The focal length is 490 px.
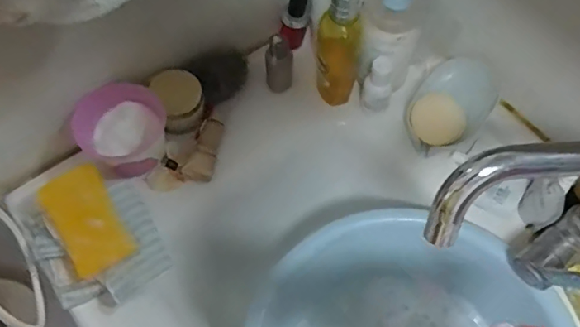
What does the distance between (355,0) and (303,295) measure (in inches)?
12.25

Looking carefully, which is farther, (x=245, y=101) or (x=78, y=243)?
(x=245, y=101)

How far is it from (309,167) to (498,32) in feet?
0.848

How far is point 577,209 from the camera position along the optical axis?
1.450 feet

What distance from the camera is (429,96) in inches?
21.33

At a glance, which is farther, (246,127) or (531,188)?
(246,127)

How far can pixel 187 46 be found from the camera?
1.979ft

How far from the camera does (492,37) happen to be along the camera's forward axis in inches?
20.58

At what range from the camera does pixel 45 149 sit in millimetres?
530

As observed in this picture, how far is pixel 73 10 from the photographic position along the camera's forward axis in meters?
0.347

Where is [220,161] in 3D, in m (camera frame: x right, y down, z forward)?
(-0.078, -0.003, 0.553)

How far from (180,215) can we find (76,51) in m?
0.188

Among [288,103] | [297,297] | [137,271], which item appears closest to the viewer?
[137,271]

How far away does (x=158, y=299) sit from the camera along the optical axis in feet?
1.689

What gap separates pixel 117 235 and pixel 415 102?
34.4 centimetres

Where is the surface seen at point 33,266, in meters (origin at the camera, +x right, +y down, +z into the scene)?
(-0.259, 0.104, 0.503)

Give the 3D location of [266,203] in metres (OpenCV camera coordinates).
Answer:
(-0.028, 0.047, 0.584)

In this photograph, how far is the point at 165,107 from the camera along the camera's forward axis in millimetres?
524

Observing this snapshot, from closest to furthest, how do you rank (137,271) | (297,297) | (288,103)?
1. (137,271)
2. (297,297)
3. (288,103)

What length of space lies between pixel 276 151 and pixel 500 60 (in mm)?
270

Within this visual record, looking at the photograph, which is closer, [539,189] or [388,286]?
[539,189]

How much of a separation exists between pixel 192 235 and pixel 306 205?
149 millimetres

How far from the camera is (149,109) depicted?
0.517 meters
